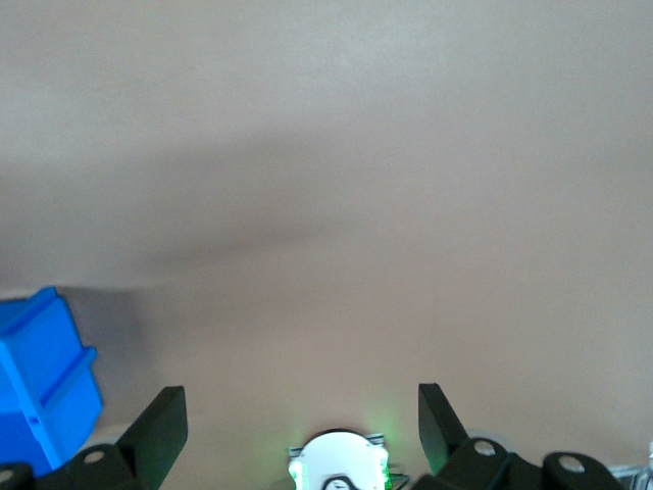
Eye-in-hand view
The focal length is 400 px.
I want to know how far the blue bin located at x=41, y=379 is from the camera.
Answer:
53.5 centimeters
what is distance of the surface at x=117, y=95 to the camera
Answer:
51.9 centimeters
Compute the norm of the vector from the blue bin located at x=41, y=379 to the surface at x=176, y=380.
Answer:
20.4 centimeters
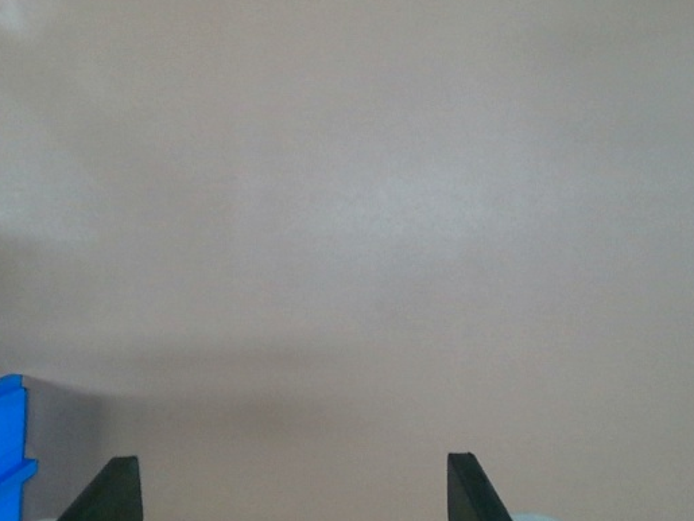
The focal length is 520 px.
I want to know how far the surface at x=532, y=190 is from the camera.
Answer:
70.7 centimeters
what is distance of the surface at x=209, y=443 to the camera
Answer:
69.6 centimeters
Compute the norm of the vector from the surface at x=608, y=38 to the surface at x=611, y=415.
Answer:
50.7 centimeters
